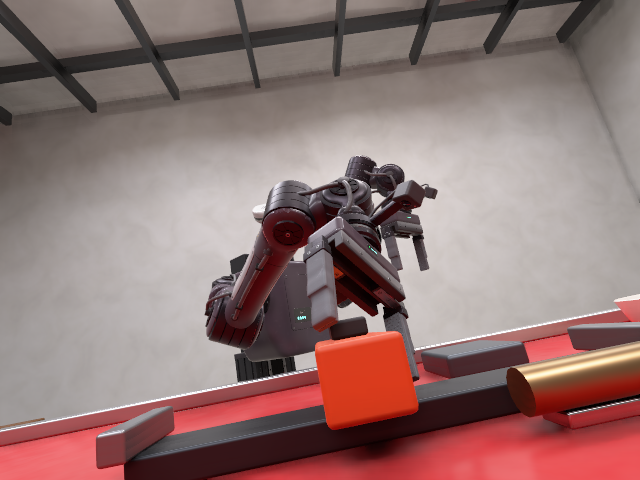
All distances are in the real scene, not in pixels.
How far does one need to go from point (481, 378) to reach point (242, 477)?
0.654 ft

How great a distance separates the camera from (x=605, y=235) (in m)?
3.916

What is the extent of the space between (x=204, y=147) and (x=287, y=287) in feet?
11.597

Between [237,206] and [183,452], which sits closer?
[183,452]

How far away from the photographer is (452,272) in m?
3.791

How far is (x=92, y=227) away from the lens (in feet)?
12.689

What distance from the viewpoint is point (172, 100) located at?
4277 millimetres

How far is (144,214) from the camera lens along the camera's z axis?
3.912 meters

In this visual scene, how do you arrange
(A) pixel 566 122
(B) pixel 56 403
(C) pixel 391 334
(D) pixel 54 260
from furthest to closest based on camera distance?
1. (A) pixel 566 122
2. (D) pixel 54 260
3. (B) pixel 56 403
4. (C) pixel 391 334

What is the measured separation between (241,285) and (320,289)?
0.966ft

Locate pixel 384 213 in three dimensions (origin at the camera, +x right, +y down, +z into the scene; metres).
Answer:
(0.072, -0.030, 0.402)

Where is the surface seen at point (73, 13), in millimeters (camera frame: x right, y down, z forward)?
(-2161, -1986, 3164)

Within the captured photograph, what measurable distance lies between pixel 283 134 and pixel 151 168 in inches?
60.35

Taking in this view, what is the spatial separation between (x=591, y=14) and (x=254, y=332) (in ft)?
18.316

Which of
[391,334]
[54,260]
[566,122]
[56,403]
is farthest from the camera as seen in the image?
[566,122]

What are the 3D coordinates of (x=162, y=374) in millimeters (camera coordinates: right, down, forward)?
(-1528, 1305, 3500)

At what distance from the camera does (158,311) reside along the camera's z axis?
11.981 feet

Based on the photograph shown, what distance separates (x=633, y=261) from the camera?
384.6cm

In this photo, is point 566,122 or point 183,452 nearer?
point 183,452

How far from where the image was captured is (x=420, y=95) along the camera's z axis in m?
4.337

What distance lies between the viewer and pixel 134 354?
3544 millimetres

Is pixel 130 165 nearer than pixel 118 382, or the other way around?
pixel 118 382

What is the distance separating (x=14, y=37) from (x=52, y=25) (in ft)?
1.275
